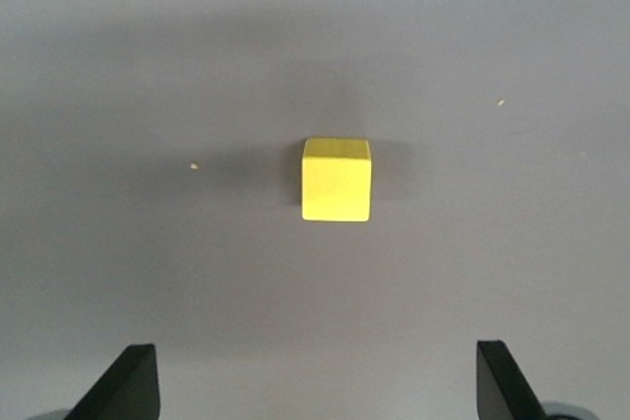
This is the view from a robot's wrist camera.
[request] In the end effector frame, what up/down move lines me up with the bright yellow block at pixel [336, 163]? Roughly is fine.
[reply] 1 inch up
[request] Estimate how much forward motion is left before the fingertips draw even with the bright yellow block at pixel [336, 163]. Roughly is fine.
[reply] around 9 inches
